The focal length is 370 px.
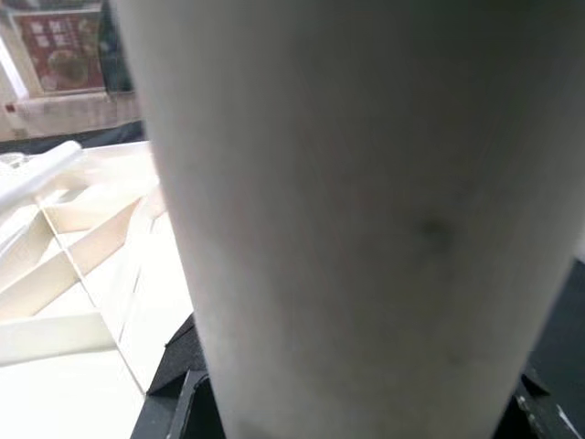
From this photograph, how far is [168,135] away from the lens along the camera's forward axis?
0.158ft

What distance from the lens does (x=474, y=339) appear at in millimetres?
52

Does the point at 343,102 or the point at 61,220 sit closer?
the point at 343,102

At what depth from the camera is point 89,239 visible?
30.7cm

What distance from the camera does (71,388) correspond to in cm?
22.1

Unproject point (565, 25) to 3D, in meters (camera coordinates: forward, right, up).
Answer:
(0.036, 0.027, 0.018)

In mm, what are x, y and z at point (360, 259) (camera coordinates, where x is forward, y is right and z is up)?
(47, 9, -6)

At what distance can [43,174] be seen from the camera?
0.37 metres

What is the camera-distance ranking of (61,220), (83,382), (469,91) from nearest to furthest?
(469,91), (83,382), (61,220)

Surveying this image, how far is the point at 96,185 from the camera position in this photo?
41.1cm

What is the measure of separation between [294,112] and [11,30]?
1.09m

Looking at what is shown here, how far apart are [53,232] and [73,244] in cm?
6.7

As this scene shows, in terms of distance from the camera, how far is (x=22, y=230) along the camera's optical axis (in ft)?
1.05

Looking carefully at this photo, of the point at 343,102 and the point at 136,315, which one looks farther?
the point at 136,315

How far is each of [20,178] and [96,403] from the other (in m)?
0.26

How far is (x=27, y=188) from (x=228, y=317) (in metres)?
0.39

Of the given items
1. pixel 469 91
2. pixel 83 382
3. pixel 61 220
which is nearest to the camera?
pixel 469 91

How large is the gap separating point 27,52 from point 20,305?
0.85m

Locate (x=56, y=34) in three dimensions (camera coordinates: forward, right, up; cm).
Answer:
(84.3, -54.4, 41.3)

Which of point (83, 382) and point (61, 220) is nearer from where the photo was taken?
point (83, 382)

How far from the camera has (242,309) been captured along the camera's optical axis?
2.17 inches

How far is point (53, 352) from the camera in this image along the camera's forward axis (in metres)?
0.24

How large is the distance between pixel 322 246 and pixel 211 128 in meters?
0.02
